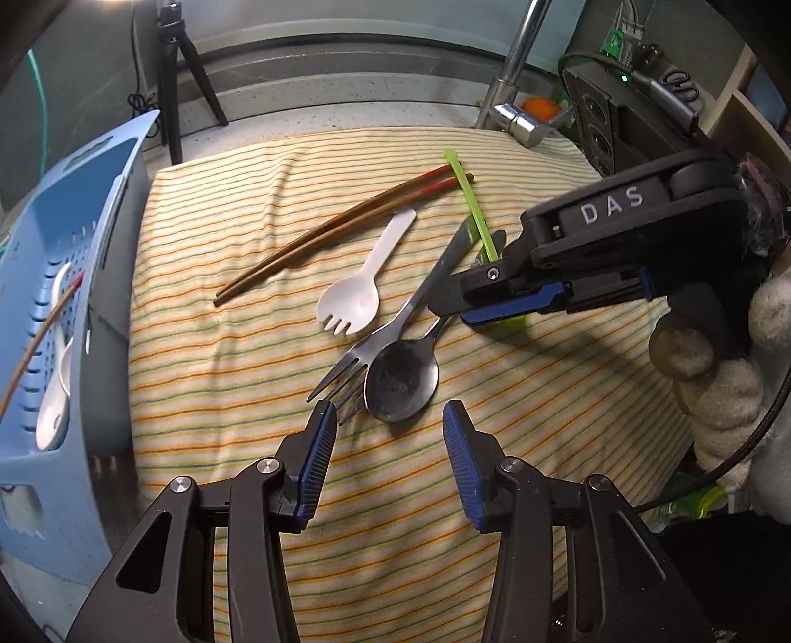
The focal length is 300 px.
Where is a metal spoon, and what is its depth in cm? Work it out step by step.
Pixel: (402, 378)
Endpoints: (373, 359), (438, 373)
Size in pixels = √((438 - 373)² + (373 - 359)²) = 66 px
Real size ≈ 3.4 cm
Distance = focal length × real size / size in pixels = 300 × 3.4 / 66 = 15.5 cm
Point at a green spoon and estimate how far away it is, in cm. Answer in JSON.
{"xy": [473, 212], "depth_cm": 20.4}
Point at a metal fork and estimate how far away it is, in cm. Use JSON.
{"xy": [390, 336], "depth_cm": 16.1}
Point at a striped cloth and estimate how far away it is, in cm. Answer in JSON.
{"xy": [222, 346], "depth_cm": 14.4}
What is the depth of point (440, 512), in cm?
12.3
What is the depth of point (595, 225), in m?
0.07
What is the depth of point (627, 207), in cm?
6.0
